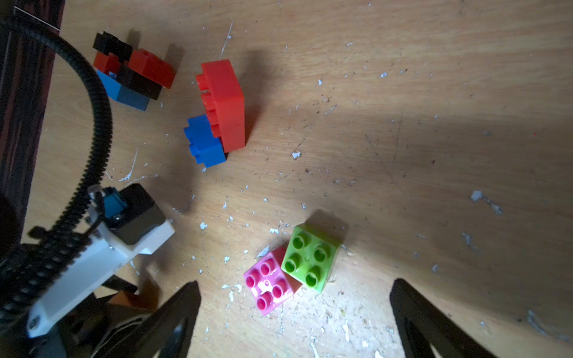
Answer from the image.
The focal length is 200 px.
- the pink brick @ (x=271, y=285) horizontal side vs hand: Left
- the blue brick @ (x=206, y=147) ahead of fingertips along the gripper's axis: 94 mm
- the green brick @ (x=313, y=248) fingertip range: 41 mm
- sideways offset of the blue brick @ (x=206, y=147) from fingertips: Left by 69 mm
